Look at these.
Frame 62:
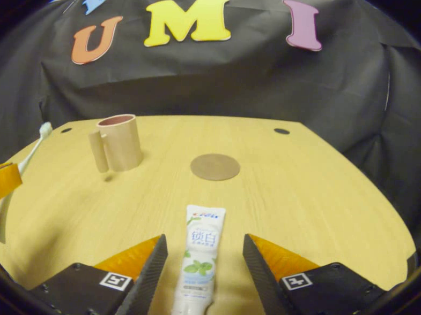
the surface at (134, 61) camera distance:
547 mm
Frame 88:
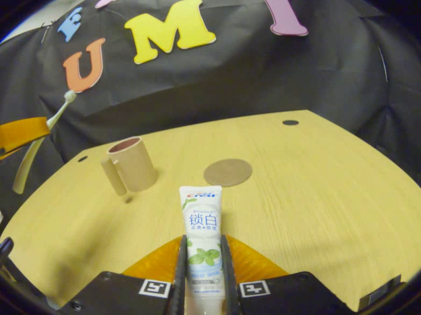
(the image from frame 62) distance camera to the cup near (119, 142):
252 mm
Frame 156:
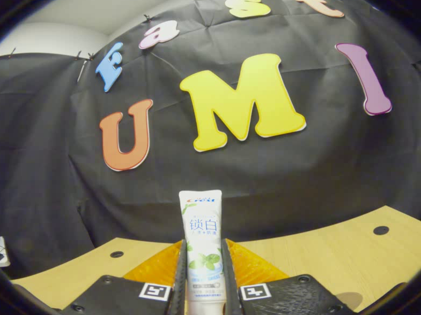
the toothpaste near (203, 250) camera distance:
110 mm
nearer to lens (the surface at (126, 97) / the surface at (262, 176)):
the surface at (262, 176)
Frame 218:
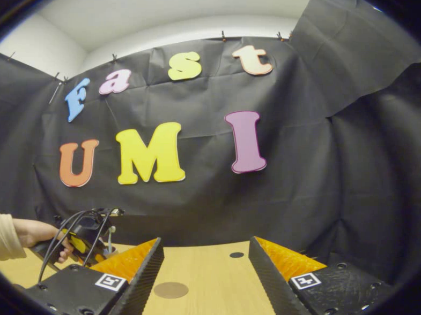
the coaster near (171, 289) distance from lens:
321 mm
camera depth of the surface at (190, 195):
720 mm
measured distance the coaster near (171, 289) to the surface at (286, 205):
579 mm
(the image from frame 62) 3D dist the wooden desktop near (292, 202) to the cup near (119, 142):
292 mm
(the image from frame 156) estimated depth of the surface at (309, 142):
427 mm
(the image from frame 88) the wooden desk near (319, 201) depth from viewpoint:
202 mm
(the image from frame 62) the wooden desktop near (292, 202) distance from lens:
226 mm
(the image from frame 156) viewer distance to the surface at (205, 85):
546 mm
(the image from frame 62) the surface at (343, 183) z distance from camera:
262 mm
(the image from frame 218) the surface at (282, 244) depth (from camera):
623 mm
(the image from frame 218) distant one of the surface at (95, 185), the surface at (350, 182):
the surface at (95, 185)
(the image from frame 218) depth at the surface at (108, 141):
821 mm
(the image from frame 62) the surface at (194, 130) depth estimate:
491 mm
